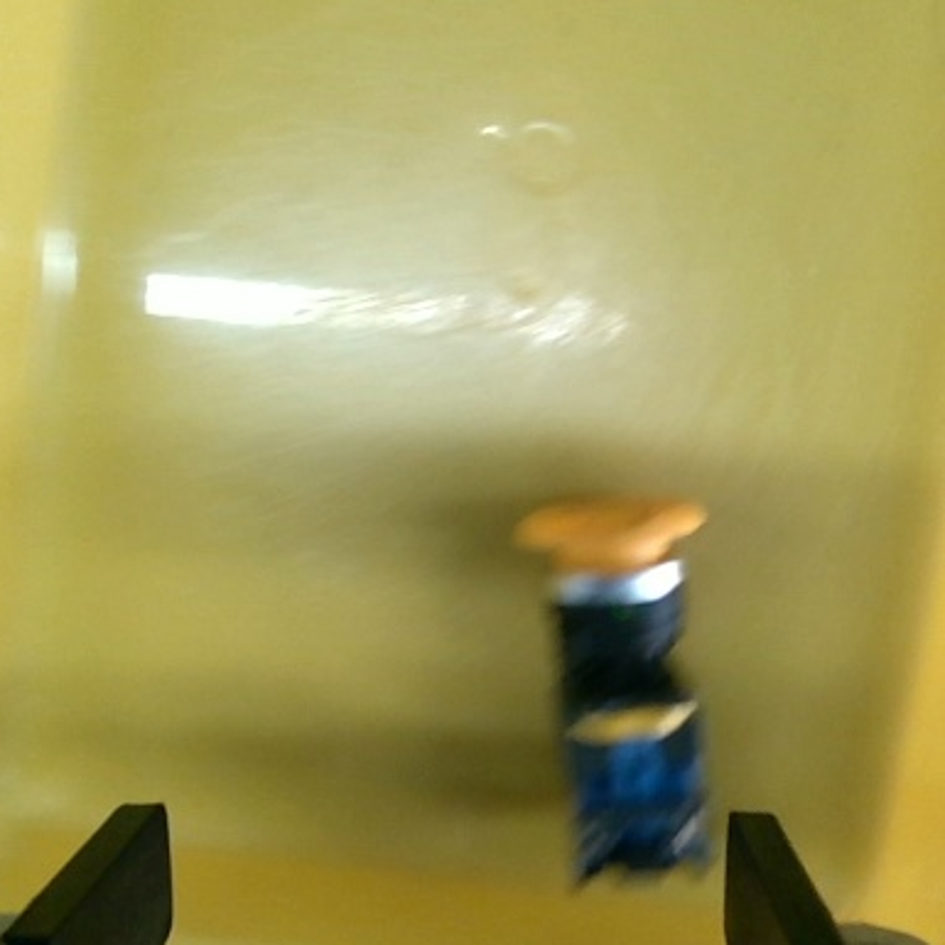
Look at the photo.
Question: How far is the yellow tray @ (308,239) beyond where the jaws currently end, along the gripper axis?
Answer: It's 0.068 metres.

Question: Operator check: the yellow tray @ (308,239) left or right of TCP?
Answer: Looks like left.

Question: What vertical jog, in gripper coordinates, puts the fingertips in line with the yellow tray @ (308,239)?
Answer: The gripper should go 0.110 metres up.

